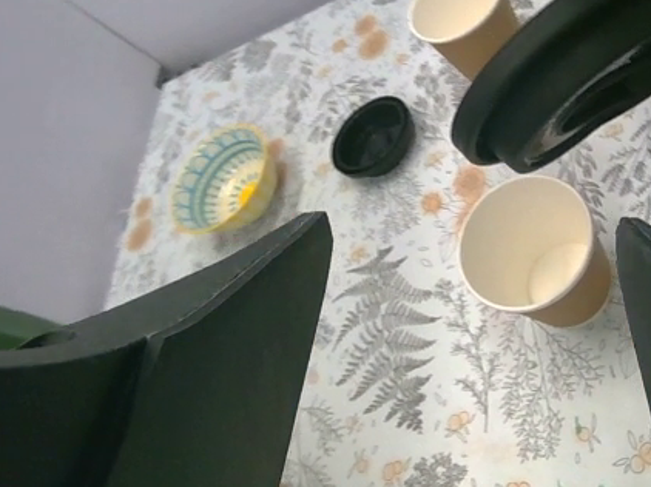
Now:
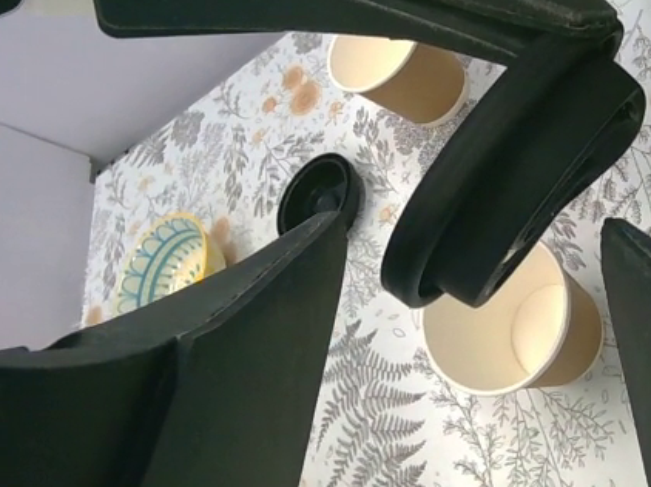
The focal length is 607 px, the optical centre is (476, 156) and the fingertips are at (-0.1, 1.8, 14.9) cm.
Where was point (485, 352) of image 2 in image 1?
[504, 285]
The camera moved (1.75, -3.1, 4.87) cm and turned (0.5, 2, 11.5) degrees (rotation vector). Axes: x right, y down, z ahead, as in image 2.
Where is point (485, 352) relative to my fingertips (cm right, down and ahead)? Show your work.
Match in image 1: (504, 285)
Lens distortion: small
Without the rotation = (504, 285) rotated by (-0.5, -2, -11.5) degrees = (509, 284)
Parallax in y = 284 − 352 = -68 px
Pixels from centre = 284 − 156 = 128 px
Depth = (focal length × move down − pixels from centre × move ahead) / parallax = (607 × (-3.1) − 128 × 4.87) / (-68) = (-1881.7 − 623.36) / (-68) = -2505.06 / (-68) = 36.8 cm
Right of the camera = (x − centre x) × depth / focal length = (485 − 476) × 36.8 / 607 = 0.5 cm
Down from the camera = (y − centre y) × depth / focal length = (352 − 156) × 36.8 / 607 = 11.9 cm
Offset = (right, down, depth) − fingertips = (0.5, 11.9, 36.8) − (-0.1, 1.8, 14.9) = (0.6, 10.1, 21.9) cm
If I closed now, would that point be between the fingertips? no
